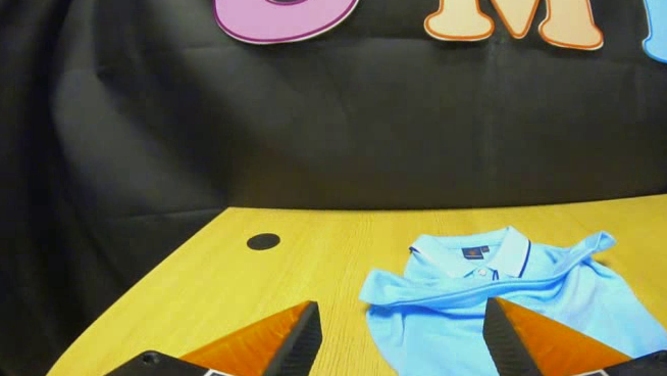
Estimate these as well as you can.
the light blue polo shirt at pixel 448,348 observed depth: 0.24 meters
dist the spot at pixel 569,248 to the wooden table at pixel 325,277: 0.32 meters
closer: the black cloth wall at pixel 386,114 or the wooden table at pixel 325,277: the wooden table
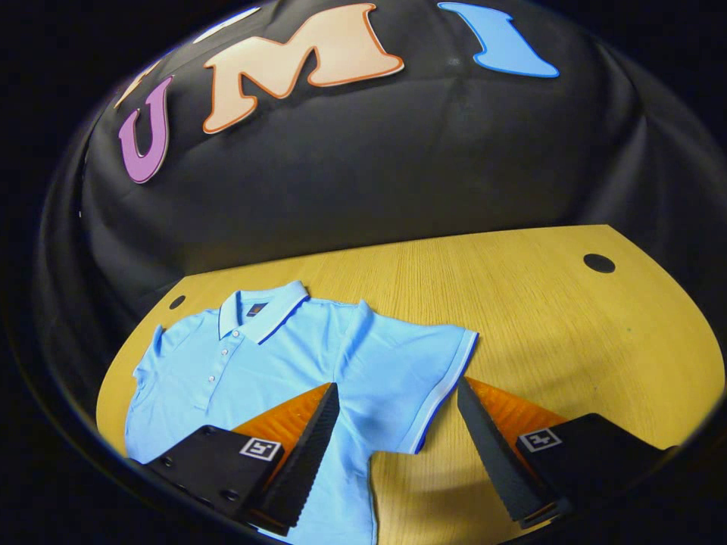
the shirt at pixel 252,363 observed depth: 0.25 meters
dist the shirt at pixel 252,363 to the spot at pixel 386,144: 0.39 meters
closer: the spot at pixel 432,331 or the spot at pixel 492,169: the spot at pixel 432,331
